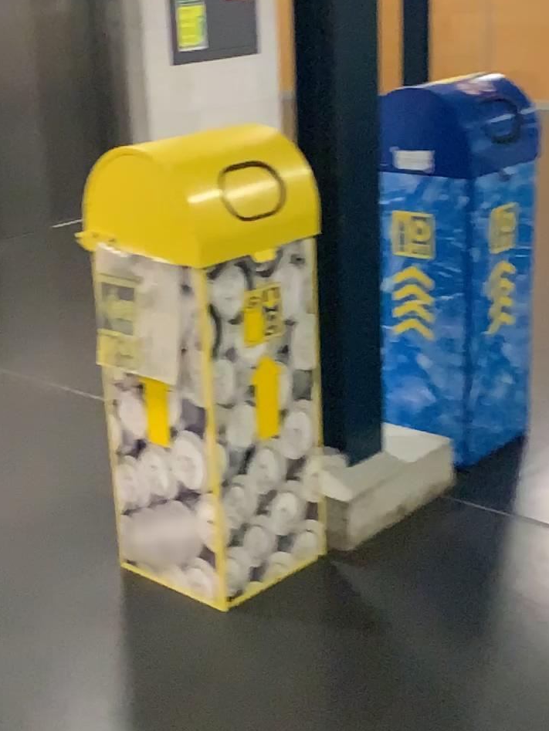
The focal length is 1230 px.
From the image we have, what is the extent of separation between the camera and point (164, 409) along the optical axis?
111 inches

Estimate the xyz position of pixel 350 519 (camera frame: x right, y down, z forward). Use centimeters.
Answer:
(19, 39, 314)

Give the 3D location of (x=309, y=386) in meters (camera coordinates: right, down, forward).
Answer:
(0.09, 0.05, 2.98)

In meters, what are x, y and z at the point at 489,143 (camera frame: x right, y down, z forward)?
(0.58, -0.60, 3.33)

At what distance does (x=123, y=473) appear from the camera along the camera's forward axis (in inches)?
116

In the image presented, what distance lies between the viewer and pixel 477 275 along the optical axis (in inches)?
135

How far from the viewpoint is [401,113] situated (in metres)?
3.40

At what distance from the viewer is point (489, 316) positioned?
340 cm

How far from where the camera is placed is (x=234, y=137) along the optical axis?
270 centimetres

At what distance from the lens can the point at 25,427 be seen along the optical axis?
4.00 metres

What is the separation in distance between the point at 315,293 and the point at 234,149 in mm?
564

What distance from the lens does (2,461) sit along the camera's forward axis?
373cm

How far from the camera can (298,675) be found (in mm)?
2582
